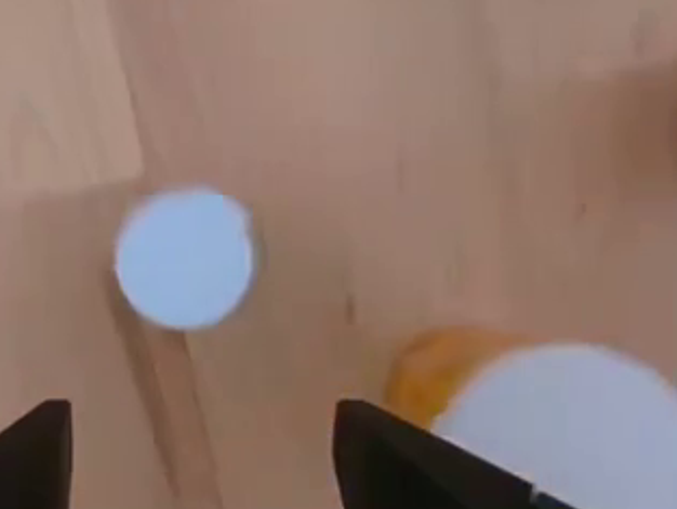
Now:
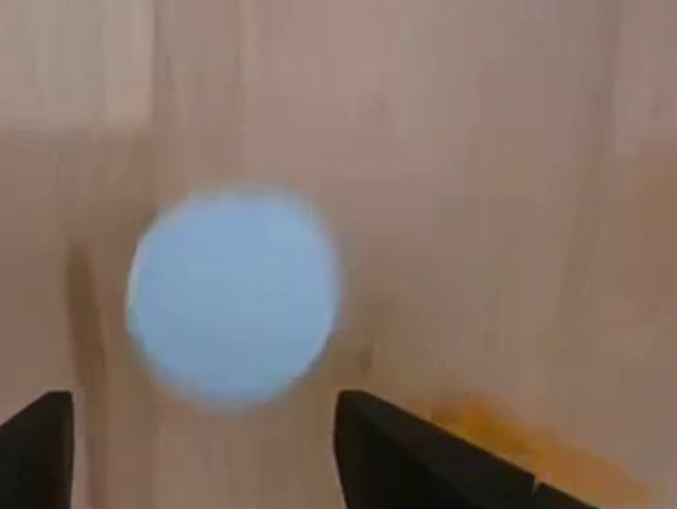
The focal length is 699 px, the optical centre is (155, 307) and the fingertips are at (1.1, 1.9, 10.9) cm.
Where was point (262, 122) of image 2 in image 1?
[224, 147]
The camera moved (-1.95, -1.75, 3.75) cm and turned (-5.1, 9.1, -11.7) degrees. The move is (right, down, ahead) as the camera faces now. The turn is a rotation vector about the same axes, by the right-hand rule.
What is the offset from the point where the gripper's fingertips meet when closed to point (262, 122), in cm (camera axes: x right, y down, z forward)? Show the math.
Same point in image 1: (224, 147)
Lens distortion: small
Without the rotation = (224, 147) rotated by (5.1, -9.1, 11.7) degrees = (152, 88)
Shift in x = 152 − 262 = -110 px
Pixels from centre = 152 − 155 = -3 px
Depth = (focal length × move right − pixels from centre × move ahead) ÷ shift = (699 × (-1.95) − (-3) × 3.75) ÷ (-110) = (-1363.05 − (-11.25)) ÷ (-110) = -1351.8 ÷ (-110) = 12.3 cm
Right of the camera = (x − centre x) × depth ÷ focal length = (262 − 155) × 12.3 ÷ 699 = 1.9 cm
Down from the camera = (y − centre y) × depth ÷ focal length = (122 − 307) × 12.3 ÷ 699 = -3.3 cm
Offset = (right, down, depth) − fingertips = (1.9, -3.3, 12.3) − (1.1, 1.9, 10.9) = (0.8, -5.2, 1.4) cm
Between the fingers? no
